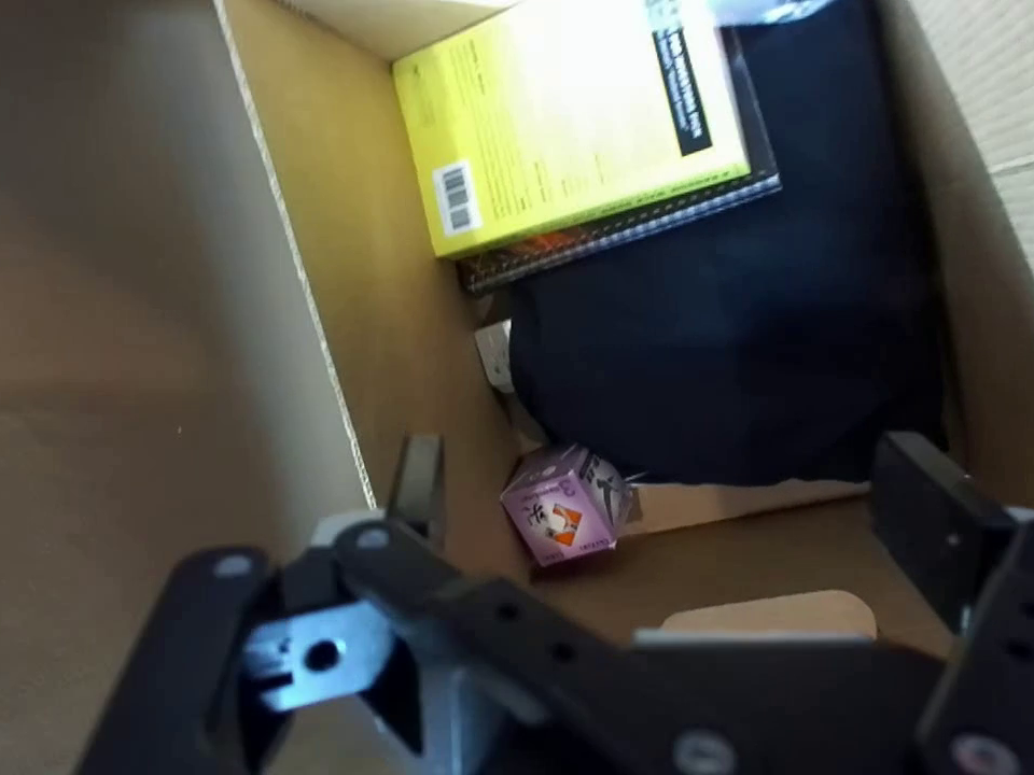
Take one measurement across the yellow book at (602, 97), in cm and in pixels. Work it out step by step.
True size ≈ 21.0 cm
Opposite edges: (412, 151), (727, 63)
Size in the image = √((727 - 412)² + (151 - 63)²) = 327 px
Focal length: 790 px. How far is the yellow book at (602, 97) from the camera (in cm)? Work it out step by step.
Depth = focal length × true size / size in the image = 790 × 21.0 / 327 = 50.7 cm
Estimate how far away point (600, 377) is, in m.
0.530
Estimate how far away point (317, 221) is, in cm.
38.3
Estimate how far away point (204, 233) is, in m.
0.364
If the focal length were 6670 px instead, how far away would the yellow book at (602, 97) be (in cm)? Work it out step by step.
Depth = focal length × true size / size in the image = 6670 × 21.0 / 327 = 428.3 cm
